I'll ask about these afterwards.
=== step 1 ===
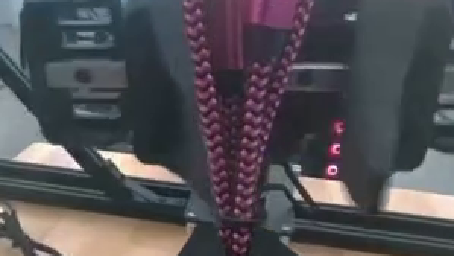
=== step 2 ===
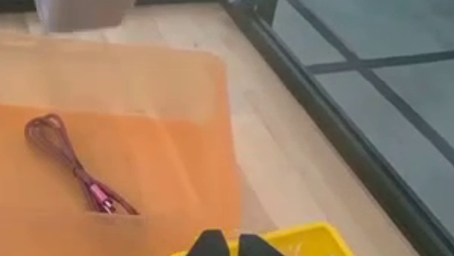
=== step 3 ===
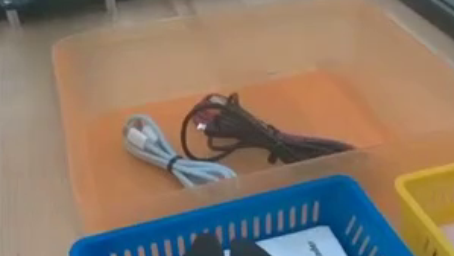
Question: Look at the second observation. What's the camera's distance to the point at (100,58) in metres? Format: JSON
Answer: {"estimate_m": 0.418}

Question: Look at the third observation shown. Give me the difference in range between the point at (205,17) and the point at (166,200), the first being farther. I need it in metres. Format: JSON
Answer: {"estimate_m": 0.153}

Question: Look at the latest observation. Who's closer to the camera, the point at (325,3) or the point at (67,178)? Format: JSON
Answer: {"estimate": "point at (67,178)"}

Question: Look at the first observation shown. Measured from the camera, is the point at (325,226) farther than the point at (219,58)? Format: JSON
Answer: {"estimate": true}

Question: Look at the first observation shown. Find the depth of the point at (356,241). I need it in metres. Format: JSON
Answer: {"estimate_m": 0.563}

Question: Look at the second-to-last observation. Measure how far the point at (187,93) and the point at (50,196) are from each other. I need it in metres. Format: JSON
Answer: {"estimate_m": 0.153}

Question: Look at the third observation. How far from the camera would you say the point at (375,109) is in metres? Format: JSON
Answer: {"estimate_m": 0.411}

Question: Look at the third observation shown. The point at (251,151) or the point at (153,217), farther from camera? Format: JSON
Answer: {"estimate": "point at (251,151)"}

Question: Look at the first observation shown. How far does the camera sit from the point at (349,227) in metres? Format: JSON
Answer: {"estimate_m": 0.579}

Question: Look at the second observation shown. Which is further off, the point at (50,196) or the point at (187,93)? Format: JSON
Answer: {"estimate": "point at (187,93)"}

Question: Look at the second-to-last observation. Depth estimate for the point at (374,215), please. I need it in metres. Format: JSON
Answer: {"estimate_m": 0.405}

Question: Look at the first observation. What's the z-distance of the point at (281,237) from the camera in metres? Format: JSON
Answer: {"estimate_m": 0.543}

